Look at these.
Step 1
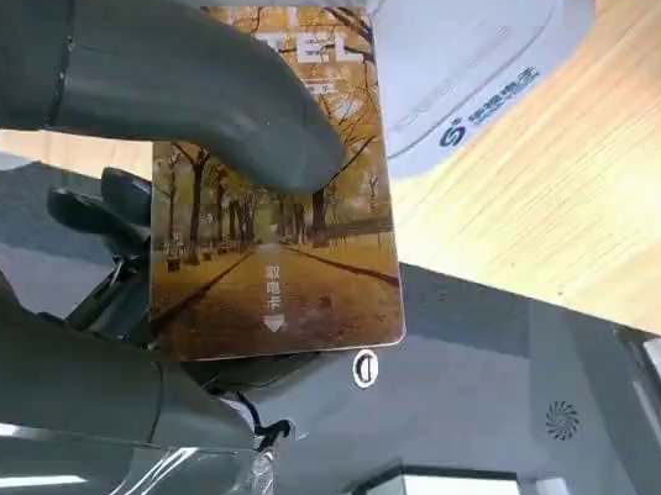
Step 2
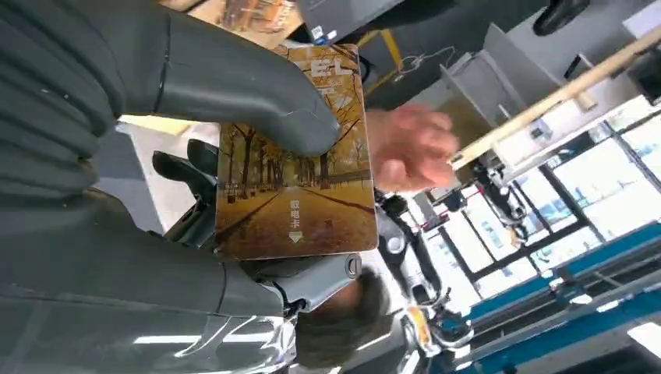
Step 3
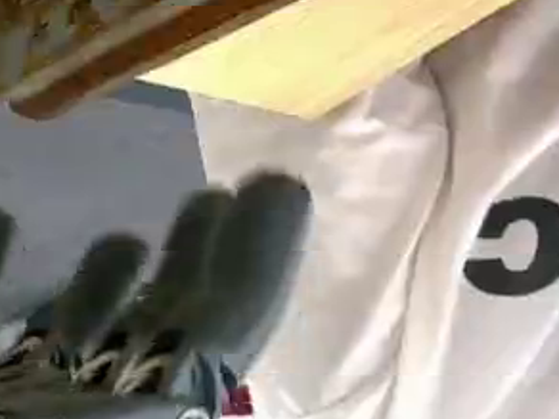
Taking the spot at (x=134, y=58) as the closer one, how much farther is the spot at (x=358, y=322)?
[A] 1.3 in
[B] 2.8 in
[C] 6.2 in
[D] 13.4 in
D

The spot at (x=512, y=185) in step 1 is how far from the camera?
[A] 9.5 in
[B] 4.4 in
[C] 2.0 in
A

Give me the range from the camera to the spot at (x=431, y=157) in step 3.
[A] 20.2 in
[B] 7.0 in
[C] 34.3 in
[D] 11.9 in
A

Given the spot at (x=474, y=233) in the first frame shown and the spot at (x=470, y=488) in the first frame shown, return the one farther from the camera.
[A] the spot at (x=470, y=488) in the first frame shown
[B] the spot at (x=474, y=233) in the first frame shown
A

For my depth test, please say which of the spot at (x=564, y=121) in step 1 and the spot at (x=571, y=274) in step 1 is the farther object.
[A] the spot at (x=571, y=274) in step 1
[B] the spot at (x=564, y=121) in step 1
A

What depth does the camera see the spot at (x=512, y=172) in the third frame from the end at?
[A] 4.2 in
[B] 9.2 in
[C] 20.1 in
B

